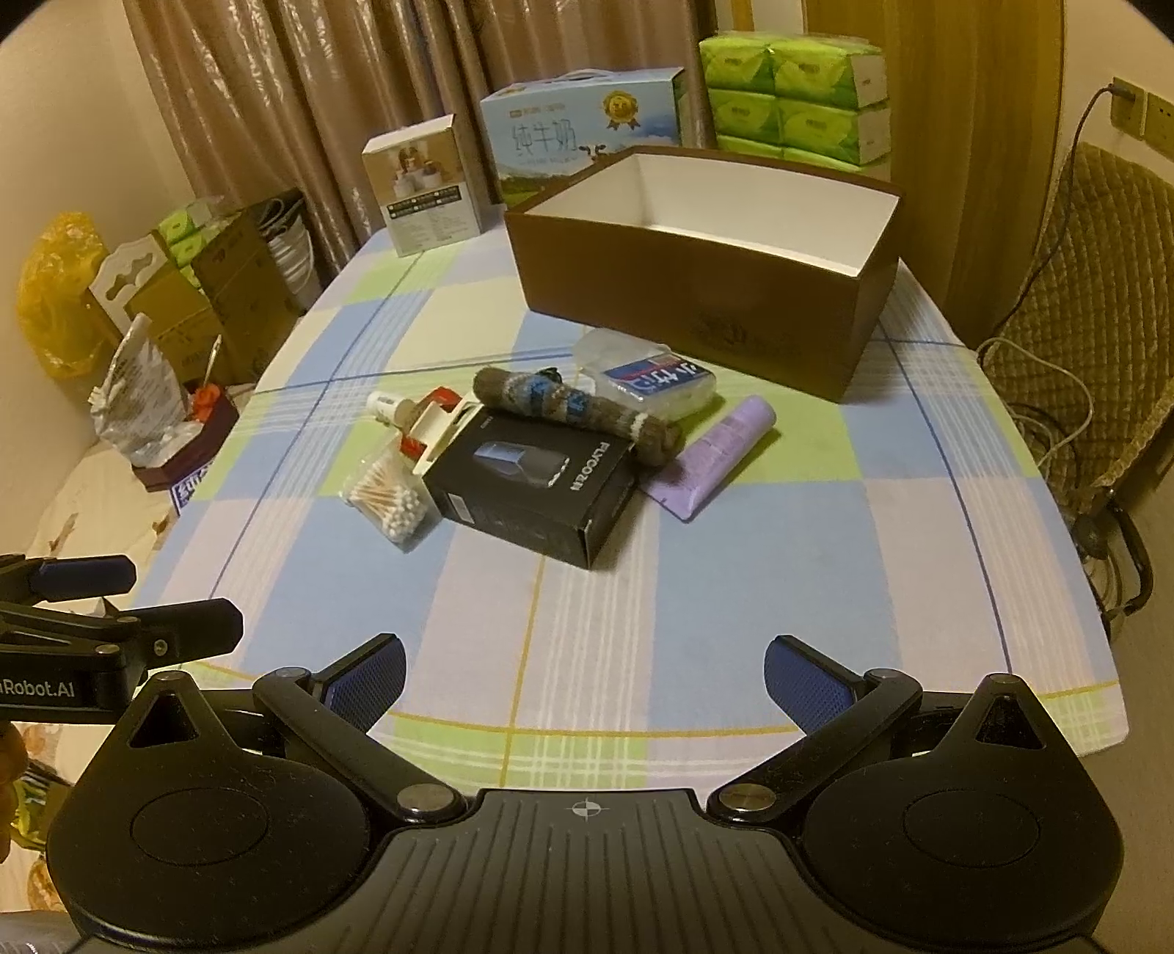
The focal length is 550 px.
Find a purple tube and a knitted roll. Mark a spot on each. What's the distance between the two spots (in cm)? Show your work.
Purple tube: pixel (722, 455), depth ≈ 36.8 cm
Knitted roll: pixel (580, 414), depth ≈ 35.7 cm
Gap across the image ≈ 10.0 cm
Depth gap = 36.8 - 35.7 = 1.1 cm
Distance = √(gap across the image² + depth gap²) = √(10.0² + 1.1²) = 10.1 cm
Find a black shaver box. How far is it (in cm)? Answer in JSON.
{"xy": [536, 477], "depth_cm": 34.7}
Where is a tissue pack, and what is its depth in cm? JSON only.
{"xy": [656, 381], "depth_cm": 39.2}
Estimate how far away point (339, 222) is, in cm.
151.6
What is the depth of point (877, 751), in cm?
6.8
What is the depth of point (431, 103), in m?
1.222
